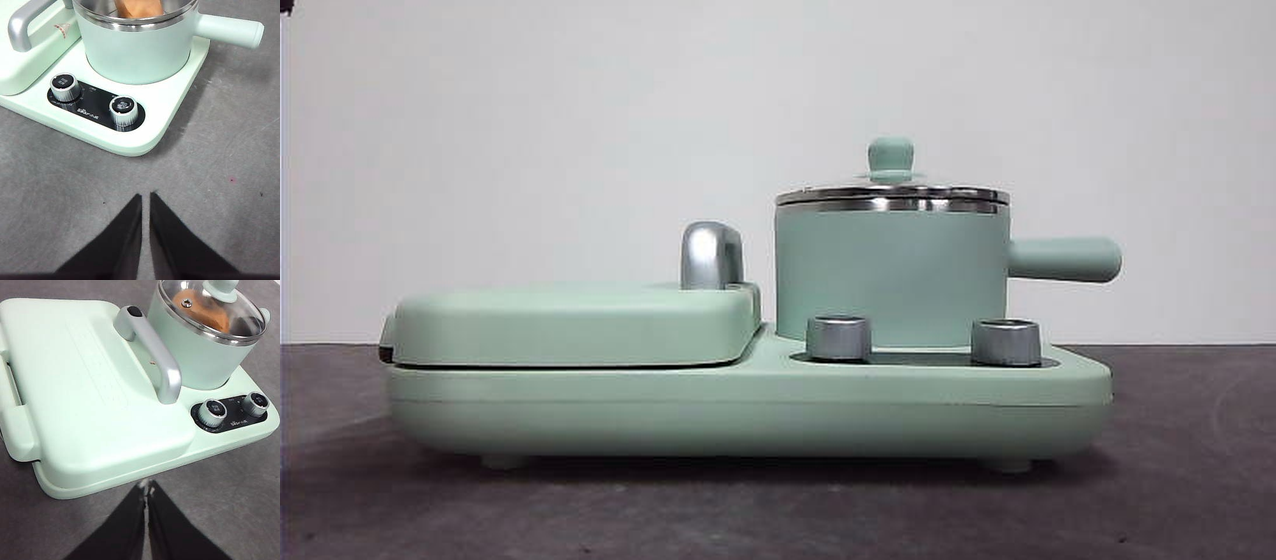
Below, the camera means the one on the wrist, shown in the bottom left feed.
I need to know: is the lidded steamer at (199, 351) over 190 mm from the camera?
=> Yep.
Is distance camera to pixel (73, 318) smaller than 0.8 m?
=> Yep.
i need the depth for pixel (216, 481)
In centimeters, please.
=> 39.0 cm or so.
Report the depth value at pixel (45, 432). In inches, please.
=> 10.3 in, roughly.
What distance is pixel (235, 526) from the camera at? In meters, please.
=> Looks like 0.355 m.
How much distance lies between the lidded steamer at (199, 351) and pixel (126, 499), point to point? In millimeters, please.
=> Best guess: 295 mm.
